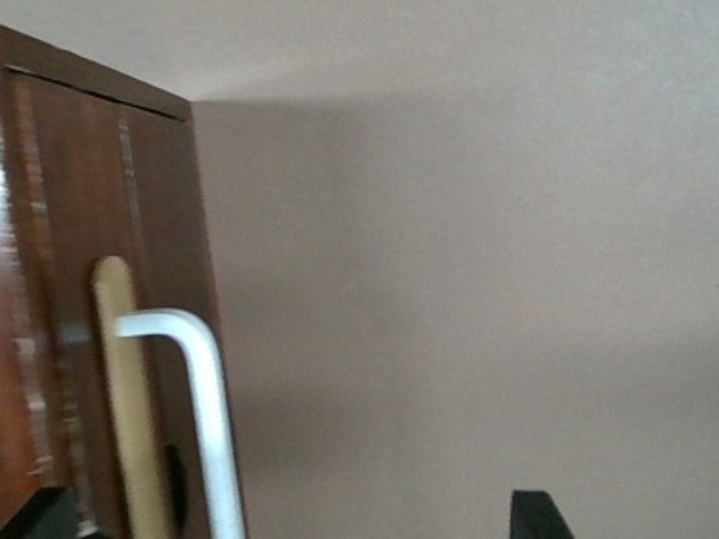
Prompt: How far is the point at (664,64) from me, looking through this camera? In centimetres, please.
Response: Roughly 38.6 centimetres from the viewpoint.

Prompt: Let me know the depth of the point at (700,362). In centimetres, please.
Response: It's 40.2 centimetres away.

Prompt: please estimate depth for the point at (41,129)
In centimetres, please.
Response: Looks like 21.9 centimetres.

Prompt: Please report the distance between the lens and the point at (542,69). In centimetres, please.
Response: Roughly 39.0 centimetres.

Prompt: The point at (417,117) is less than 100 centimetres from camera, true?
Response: yes

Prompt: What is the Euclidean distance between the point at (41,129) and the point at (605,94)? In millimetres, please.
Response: Somewhere around 286 millimetres.

